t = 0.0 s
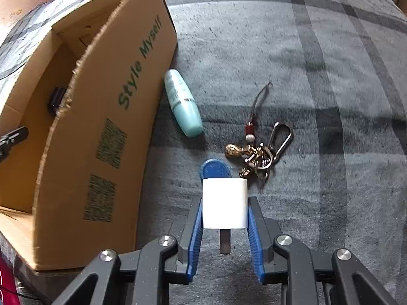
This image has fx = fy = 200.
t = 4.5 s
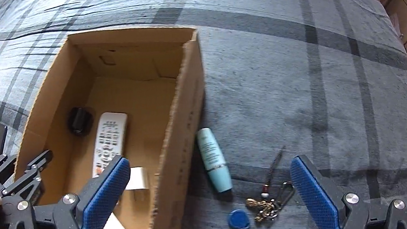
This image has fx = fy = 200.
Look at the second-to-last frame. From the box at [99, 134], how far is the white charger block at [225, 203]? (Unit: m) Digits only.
0.10
